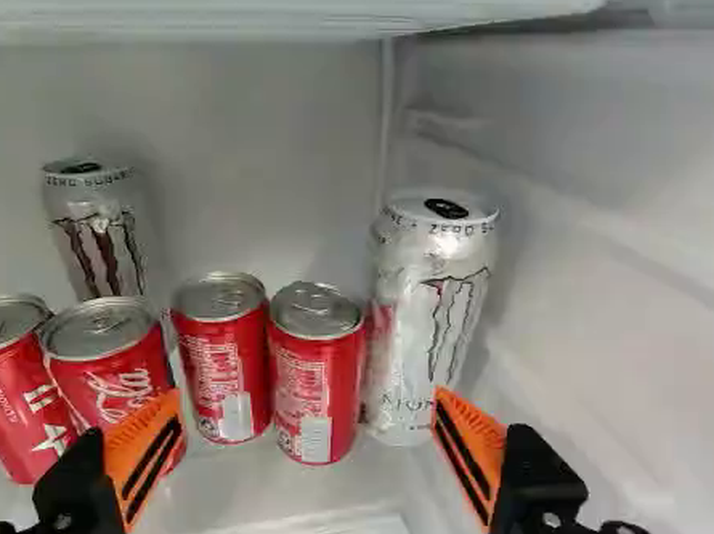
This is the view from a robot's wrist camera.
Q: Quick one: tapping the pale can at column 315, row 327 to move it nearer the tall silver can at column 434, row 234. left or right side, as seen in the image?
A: left
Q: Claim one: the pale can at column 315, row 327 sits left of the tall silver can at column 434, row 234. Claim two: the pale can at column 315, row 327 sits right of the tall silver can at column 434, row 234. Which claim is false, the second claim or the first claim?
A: the second claim
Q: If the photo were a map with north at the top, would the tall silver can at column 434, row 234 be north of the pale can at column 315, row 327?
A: yes
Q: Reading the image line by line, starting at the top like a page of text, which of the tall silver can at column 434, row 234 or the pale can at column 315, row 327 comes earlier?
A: the tall silver can
